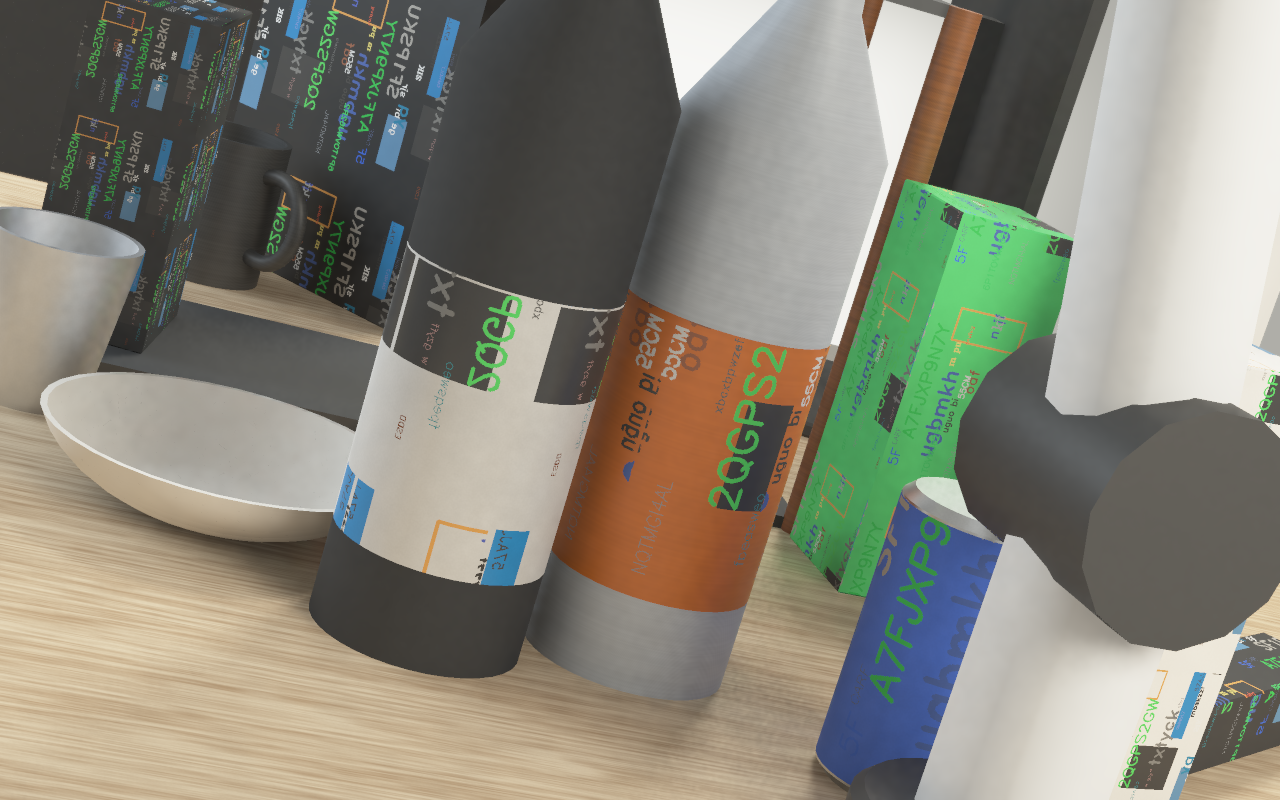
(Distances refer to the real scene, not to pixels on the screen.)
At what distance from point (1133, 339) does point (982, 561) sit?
0.493 feet

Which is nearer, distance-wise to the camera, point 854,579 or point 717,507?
point 717,507

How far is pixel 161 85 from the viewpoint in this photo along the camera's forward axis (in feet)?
3.73

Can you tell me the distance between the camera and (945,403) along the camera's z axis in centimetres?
113.3

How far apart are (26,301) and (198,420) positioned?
0.09 m

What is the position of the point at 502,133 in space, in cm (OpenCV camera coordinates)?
(-5.1, -9.8, 84.1)

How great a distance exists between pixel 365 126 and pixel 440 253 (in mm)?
569

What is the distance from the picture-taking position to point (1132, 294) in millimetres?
736

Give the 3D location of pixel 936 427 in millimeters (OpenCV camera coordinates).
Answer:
(147, 14, 1136)

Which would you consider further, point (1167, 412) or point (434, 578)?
point (434, 578)

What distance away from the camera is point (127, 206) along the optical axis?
1.15m

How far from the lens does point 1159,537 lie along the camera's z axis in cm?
73.9

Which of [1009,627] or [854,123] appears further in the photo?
[854,123]

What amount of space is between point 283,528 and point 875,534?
336 mm

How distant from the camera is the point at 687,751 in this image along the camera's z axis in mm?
890

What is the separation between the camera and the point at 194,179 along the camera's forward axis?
1.18 m

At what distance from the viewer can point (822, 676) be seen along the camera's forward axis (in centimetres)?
102.1
